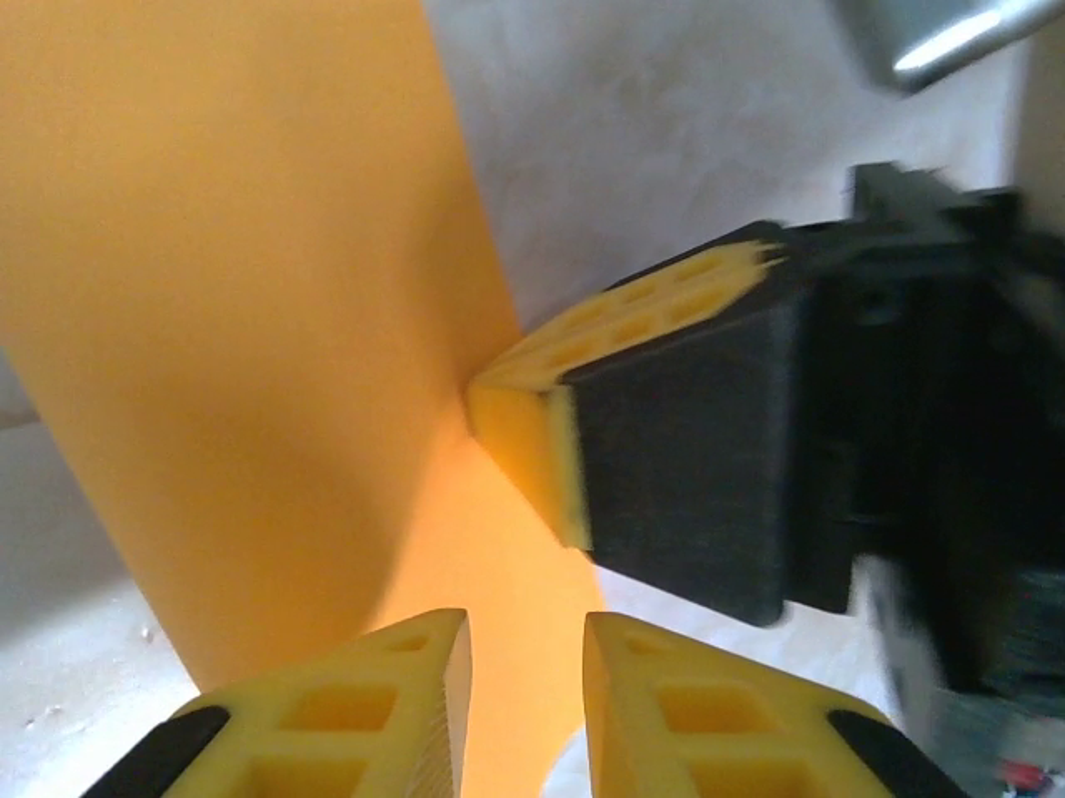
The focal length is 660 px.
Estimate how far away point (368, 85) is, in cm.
12.0
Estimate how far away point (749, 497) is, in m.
0.10
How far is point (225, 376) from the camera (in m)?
0.11
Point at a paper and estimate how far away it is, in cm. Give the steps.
Position in the image: (250, 333)
Opposite edges: (67, 460), (516, 323)
Size in the image = √((516 - 67)² + (460 - 323)²) = 469 px
Actual size ≈ 8.6 cm
Distance from the camera = focal length · actual size / size in the image = 660 · 8.6 / 469 = 12.1 cm
